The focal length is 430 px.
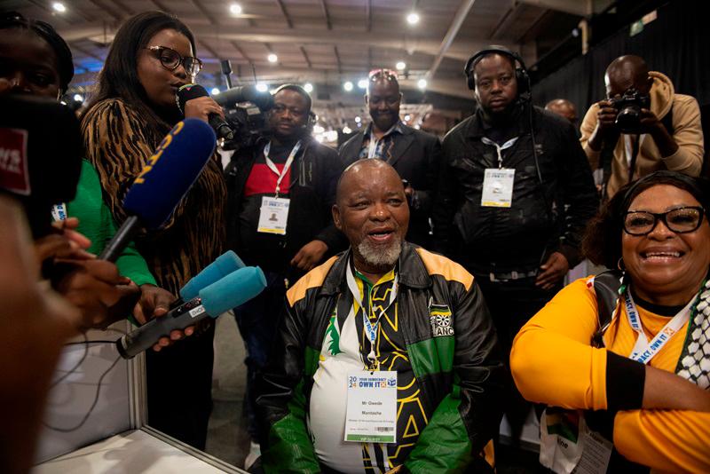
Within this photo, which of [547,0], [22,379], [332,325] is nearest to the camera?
[22,379]

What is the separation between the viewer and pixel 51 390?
0.38 meters

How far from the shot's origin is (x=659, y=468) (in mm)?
1093

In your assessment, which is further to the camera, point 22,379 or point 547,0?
point 547,0

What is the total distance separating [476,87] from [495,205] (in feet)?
2.31

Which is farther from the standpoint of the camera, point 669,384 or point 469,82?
point 469,82

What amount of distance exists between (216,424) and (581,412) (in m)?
2.53

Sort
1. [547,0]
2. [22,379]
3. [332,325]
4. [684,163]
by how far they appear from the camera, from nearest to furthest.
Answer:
[22,379]
[332,325]
[684,163]
[547,0]

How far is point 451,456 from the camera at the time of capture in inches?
51.9

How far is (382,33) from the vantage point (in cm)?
977

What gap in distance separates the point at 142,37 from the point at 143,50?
46 mm

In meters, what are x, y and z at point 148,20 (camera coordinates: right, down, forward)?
(-0.71, -0.74, 1.47)

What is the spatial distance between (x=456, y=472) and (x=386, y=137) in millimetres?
2040

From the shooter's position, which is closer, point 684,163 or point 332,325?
point 332,325

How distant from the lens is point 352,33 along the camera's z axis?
380 inches

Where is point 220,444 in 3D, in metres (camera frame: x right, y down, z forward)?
(-0.88, 1.35, 2.80)

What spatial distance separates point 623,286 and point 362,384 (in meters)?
0.92

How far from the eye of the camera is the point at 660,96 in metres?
2.45

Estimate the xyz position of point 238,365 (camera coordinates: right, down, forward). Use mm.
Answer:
(-1105, 1215, 4062)

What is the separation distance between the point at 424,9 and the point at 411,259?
27.0ft

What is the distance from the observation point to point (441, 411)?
56.1 inches

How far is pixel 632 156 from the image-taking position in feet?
8.24

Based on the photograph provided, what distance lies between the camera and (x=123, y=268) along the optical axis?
1130 millimetres
